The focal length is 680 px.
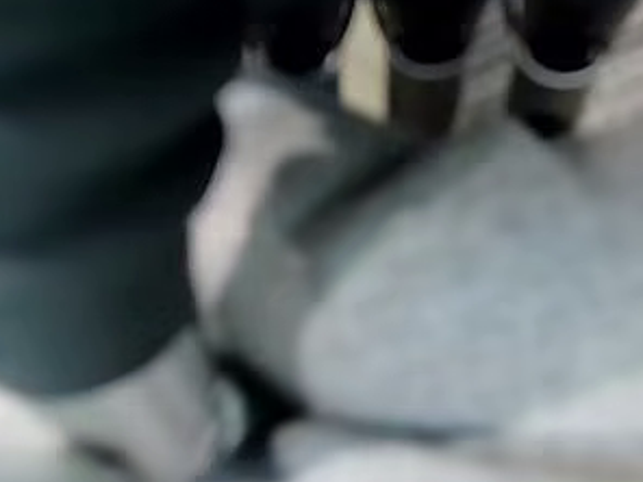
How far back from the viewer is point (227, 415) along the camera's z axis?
0.391 ft

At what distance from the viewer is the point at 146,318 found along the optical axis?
8.3 centimetres

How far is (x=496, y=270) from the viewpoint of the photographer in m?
0.113

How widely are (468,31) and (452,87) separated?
0.093 feet

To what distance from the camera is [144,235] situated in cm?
7.4

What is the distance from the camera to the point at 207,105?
0.226ft

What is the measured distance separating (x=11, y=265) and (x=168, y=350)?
0.024m

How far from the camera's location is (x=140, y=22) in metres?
0.060

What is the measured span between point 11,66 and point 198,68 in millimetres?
15

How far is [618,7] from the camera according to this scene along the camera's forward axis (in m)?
0.104

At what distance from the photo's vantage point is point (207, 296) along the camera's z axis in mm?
128

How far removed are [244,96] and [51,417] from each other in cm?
7.6

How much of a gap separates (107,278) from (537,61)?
8.5 centimetres

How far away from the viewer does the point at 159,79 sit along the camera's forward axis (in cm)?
6.3

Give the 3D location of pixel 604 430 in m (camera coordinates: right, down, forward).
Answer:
(0.044, 0.030, 0.102)

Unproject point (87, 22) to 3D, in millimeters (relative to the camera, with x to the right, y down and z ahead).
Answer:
(-18, -17, 58)

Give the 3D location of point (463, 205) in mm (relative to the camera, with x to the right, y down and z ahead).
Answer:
(25, -6, 118)
